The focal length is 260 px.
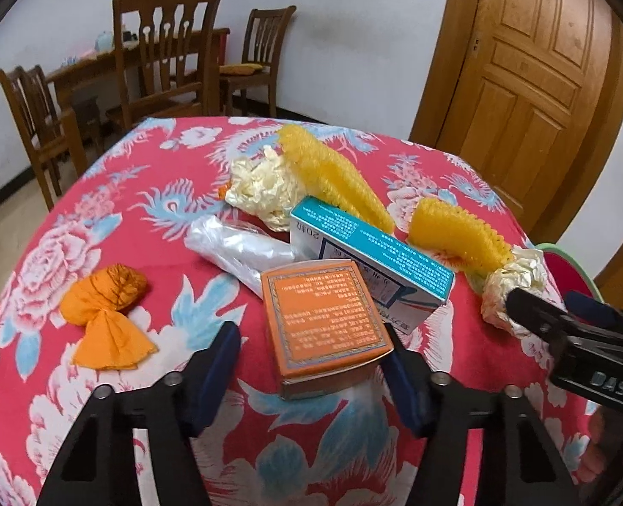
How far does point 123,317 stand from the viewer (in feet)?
0.38

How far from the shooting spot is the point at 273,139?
1.019 feet

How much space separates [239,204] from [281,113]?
187.9cm

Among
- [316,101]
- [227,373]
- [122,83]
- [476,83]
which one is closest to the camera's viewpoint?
[227,373]

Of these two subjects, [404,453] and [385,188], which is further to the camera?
[385,188]

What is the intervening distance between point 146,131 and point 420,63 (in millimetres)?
1284

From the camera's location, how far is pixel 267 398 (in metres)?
0.11

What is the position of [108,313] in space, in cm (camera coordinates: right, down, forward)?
(-11.2, 3.3, 11.0)

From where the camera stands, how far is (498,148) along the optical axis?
43.72 inches

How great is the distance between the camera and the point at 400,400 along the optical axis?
0.259ft

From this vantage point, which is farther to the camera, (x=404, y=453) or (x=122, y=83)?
(x=122, y=83)

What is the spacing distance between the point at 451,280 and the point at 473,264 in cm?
7.6

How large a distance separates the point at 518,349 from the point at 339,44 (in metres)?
1.65

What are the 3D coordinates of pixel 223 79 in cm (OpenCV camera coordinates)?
(-49.8, -99.0, 118.8)

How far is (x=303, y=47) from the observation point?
1.30 meters

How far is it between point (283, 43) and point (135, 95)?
1.30 m

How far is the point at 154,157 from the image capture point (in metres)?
0.26

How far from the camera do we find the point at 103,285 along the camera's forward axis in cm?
11.3

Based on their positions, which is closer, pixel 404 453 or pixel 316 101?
pixel 404 453

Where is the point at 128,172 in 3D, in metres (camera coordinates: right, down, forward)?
(-0.205, -0.092, 0.231)

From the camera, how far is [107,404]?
52 millimetres

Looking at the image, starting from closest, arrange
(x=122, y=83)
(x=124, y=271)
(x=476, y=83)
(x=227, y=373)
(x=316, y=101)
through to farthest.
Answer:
(x=227, y=373) → (x=124, y=271) → (x=122, y=83) → (x=476, y=83) → (x=316, y=101)

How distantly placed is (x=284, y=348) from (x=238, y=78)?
160.3 cm
